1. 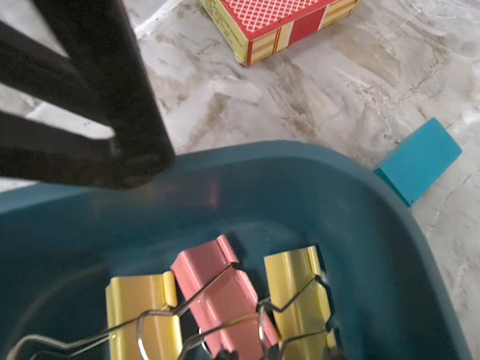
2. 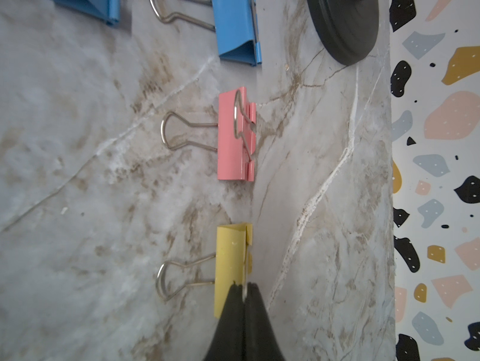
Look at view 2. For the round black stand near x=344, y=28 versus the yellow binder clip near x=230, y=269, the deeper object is the round black stand.
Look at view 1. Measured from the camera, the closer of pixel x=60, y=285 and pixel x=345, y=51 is pixel x=60, y=285.
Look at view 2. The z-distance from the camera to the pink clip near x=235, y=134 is 4.6 inches.
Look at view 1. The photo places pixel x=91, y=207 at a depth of 4.1 inches.
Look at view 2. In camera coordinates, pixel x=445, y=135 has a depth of 10.6 inches.
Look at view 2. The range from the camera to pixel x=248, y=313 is 3.0 inches.
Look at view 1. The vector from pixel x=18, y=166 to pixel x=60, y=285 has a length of 3.6 inches.
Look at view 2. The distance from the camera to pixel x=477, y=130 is 9.7 inches.
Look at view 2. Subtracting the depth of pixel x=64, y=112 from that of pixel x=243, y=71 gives 2.1 inches.
